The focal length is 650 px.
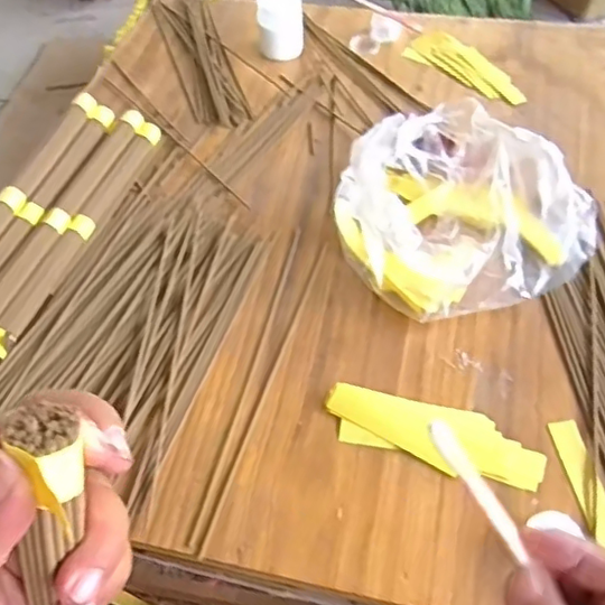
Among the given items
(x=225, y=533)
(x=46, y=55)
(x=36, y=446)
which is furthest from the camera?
(x=46, y=55)

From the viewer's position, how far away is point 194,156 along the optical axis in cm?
71.4

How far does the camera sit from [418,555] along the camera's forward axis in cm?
44.2

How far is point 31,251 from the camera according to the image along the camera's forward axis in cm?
58.5

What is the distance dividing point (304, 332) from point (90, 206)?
0.255 m

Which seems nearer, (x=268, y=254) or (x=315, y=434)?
(x=315, y=434)

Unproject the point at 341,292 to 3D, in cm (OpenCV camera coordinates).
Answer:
(3.5, -0.8, 59.4)

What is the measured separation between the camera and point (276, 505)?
1.530 feet

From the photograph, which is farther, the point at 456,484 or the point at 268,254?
the point at 268,254

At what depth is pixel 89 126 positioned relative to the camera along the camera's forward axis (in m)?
0.697

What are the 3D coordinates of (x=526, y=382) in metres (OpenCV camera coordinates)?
(0.181, 0.065, 0.531)

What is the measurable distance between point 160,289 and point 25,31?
1505mm

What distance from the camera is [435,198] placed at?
2.091 ft

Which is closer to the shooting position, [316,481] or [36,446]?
[36,446]

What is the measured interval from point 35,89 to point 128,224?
106.8 centimetres

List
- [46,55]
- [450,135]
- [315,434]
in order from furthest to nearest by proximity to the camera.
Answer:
[46,55] > [450,135] > [315,434]

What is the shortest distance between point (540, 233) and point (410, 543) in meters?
0.304

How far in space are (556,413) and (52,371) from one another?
15.97 inches

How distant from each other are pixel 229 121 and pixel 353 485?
454 mm

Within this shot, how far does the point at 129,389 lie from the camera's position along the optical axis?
518 mm

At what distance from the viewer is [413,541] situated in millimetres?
448

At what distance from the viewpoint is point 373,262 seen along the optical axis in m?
0.563

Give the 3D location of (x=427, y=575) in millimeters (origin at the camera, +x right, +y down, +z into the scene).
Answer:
(84, 184, 433)
